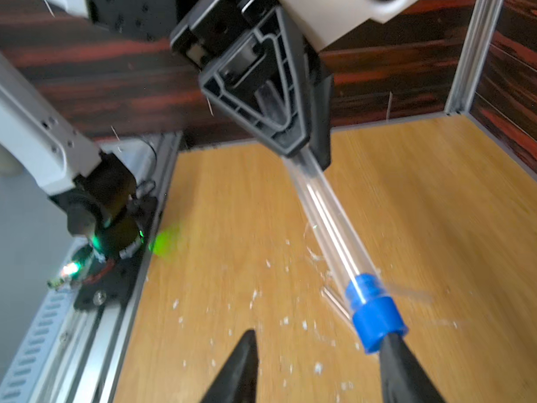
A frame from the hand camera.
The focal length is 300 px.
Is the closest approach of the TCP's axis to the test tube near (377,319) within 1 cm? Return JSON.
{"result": false}
